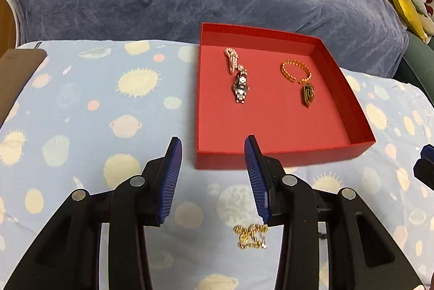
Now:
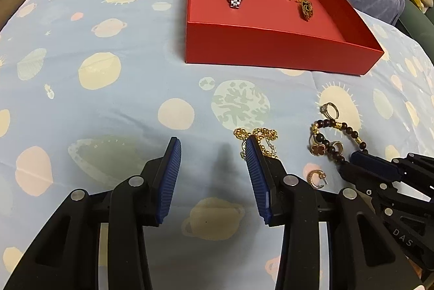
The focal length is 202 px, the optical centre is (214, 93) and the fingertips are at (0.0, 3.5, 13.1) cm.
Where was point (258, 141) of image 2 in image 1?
[252, 233]
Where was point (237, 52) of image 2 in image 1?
[239, 165]
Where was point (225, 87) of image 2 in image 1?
[228, 192]
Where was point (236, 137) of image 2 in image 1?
[235, 232]
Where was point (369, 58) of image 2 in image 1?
[362, 147]
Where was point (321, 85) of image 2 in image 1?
[312, 178]
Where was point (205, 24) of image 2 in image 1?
[213, 153]
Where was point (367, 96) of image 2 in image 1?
[356, 178]
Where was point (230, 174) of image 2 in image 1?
[228, 258]
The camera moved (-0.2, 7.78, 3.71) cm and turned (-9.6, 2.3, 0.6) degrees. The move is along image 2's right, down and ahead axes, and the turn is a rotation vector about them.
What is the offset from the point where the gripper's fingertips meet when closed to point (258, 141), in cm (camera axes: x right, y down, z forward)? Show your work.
Match in image 1: (252, 233)
Lens distortion: too large to triangulate
Estimated depth ≈ 15.9 cm
Right of the camera ≈ 3.6 cm
Down from the camera ≈ 3.9 cm
From the fingertips = (right, down, depth) - fingertips = (3.6, 3.9, 15.9) - (0.0, 3.5, 13.1) = (3.6, 0.4, 2.8) cm
Would the fingertips close on that exact spot? no
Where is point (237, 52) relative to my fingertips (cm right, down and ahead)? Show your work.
Match in image 1: (239, 165)
Lens distortion: small
Without the rotation = (239, 165) rotated by (9.6, -2.3, -0.6) degrees = (230, 128)
Parallax in y = 128 - 52 = 76 px
Pixels from centre = 128 - 93 = 35 px
Depth = (focal length × move down - pixels from centre × move ahead) / parallax = (202 × 7.78 - 35 × 3.71) / 76 = (1571.56 - 129.85) / 76 = 1441.71 / 76 = 19.0 cm
Right of the camera ≈ 2.3 cm
Down from the camera ≈ -3.8 cm
From the fingertips = (right, down, depth) - fingertips = (2.3, -3.8, 19.0) - (0.0, 3.5, 13.1) = (2.3, -7.3, 5.9) cm
Would the fingertips close on that exact spot? no
